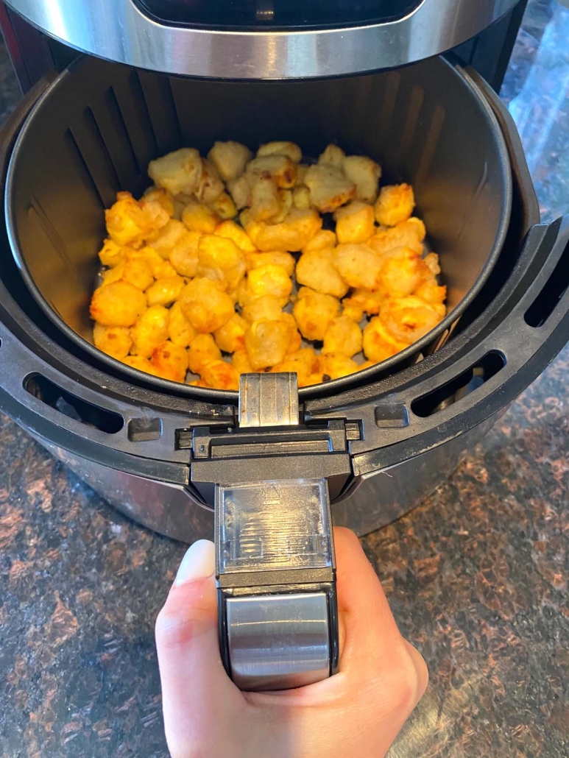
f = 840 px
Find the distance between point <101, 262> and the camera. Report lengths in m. 0.436 m
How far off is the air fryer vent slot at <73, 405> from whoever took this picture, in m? 0.316 m
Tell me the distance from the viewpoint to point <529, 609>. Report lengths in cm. 35.3 cm
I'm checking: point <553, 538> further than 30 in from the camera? no
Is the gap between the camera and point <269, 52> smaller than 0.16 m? no
